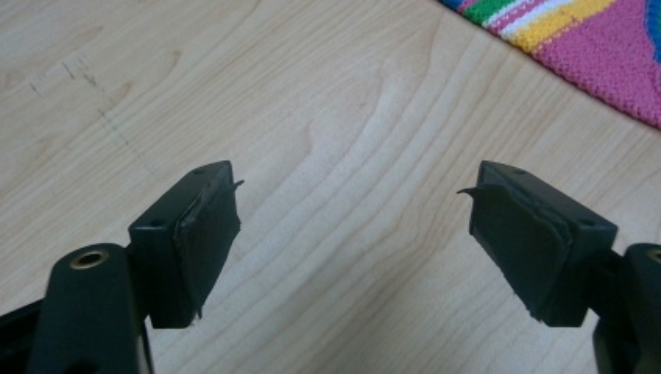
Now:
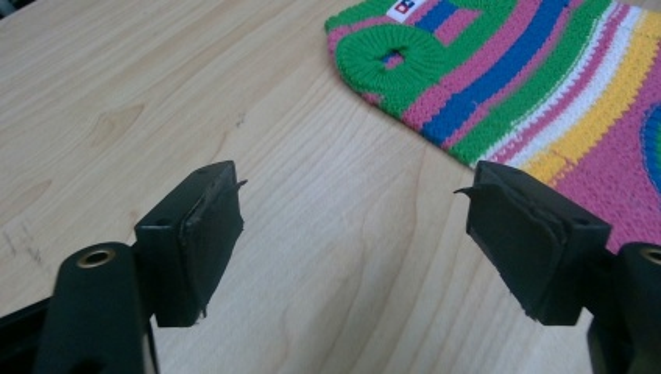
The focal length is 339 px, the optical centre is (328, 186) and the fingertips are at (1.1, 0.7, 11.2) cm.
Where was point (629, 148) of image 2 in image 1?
[632, 13]
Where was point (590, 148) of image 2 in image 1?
[596, 12]
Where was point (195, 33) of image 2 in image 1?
out of view
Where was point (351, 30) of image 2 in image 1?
out of view
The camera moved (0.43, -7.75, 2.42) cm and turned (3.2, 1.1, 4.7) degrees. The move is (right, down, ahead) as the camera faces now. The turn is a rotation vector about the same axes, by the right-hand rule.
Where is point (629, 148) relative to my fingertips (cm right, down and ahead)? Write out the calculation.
In image 1: (632, 13)
Lens distortion: small
With the camera's turn undone = (632, 13) rotated by (-3.2, -1.1, -4.7) degrees = (599, 16)
Disparity in y = 16 − 148 = -132 px
Pixels from centre = 16 − 186 = -170 px
Depth = (focal length × move down − pixels from centre × move ahead) / disparity = (339 × (-7.75) − (-170) × 2.42) / (-132) = (-2627.25 − (-411.4)) / (-132) = -2215.85 / (-132) = 16.8 cm
Right of the camera ≈ 15.1 cm
Down from the camera ≈ -1.9 cm
From the fingertips = (right, down, depth) − fingertips = (15.1, -1.9, 16.8) − (1.1, 0.7, 11.2) = (14.0, -2.6, 5.6) cm
Between the fingers? no
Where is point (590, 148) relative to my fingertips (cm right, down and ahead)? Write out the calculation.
In image 1: (596, 12)
Lens distortion: small
With the camera's turn undone = (596, 12) rotated by (-3.2, -1.1, -4.7) degrees = (565, 18)
Disparity in y = 18 − 148 = -130 px
Pixels from centre = 18 − 186 = -168 px
Depth = (focal length × move down − pixels from centre × move ahead) / disparity = (339 × (-7.75) − (-168) × 2.42) / (-130) = (-2627.25 − (-406.56)) / (-130) = -2220.69 / (-130) = 17.1 cm
Right of the camera ≈ 13.4 cm
Down from the camera ≈ -1.9 cm
From the fingertips = (right, down, depth) − fingertips = (13.4, -1.9, 17.1) − (1.1, 0.7, 11.2) = (12.3, -2.6, 5.9) cm
Between the fingers? no
